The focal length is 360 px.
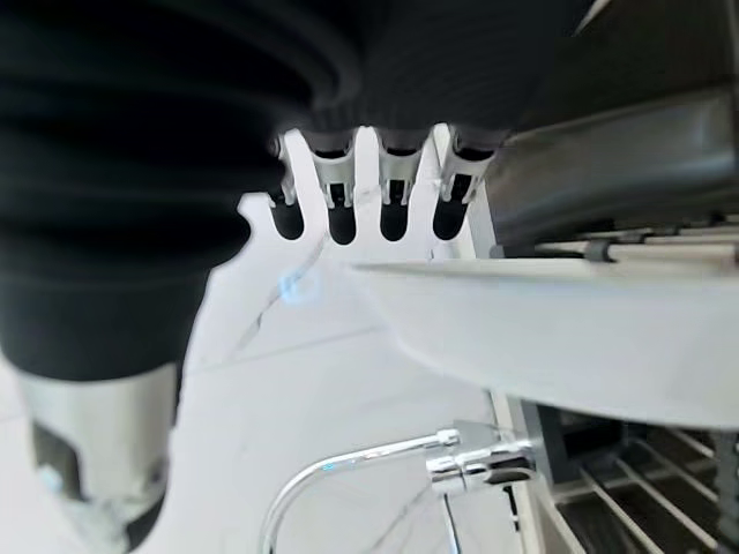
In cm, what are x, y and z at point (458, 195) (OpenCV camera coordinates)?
(4.3, -4.0, 14.8)

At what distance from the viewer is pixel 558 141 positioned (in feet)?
0.99

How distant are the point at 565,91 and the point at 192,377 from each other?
51.6cm

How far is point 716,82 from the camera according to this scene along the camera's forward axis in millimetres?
284

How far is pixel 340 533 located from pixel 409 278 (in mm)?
535

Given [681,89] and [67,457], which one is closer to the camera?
[67,457]

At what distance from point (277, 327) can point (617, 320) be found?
44.8cm

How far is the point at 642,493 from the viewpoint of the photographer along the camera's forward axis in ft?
0.97

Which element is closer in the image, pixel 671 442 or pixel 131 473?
pixel 131 473

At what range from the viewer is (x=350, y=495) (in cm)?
50.6

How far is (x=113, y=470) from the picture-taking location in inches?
2.54

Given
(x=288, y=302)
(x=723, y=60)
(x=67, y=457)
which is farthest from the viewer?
(x=288, y=302)

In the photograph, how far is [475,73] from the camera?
0.07 meters

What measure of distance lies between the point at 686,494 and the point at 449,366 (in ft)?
0.99

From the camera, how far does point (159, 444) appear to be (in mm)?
69

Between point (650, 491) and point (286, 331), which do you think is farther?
point (286, 331)

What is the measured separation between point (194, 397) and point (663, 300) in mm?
523

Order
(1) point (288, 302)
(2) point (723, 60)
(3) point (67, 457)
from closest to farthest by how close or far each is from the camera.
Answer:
(3) point (67, 457) → (2) point (723, 60) → (1) point (288, 302)

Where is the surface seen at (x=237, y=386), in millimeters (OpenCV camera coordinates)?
(-156, 124, 496)

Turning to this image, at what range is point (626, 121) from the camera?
297mm

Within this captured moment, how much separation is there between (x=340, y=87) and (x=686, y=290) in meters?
0.07

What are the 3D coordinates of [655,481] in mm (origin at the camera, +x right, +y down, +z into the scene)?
(244, 150, 291)

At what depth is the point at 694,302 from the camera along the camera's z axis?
0.07 metres
